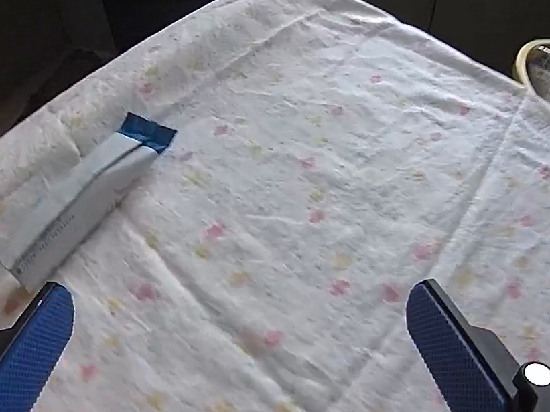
Q: The wrapper — how wide is it in reality?
(A) 1.7 inches
(B) 1.2 inches
(C) 2.6 inches
A: (B) 1.2 inches
Q: I'd like the distance from the camera to the wrapper.
(A) 16.5 inches
(B) 8.3 inches
(C) 32.8 inches
A: (B) 8.3 inches
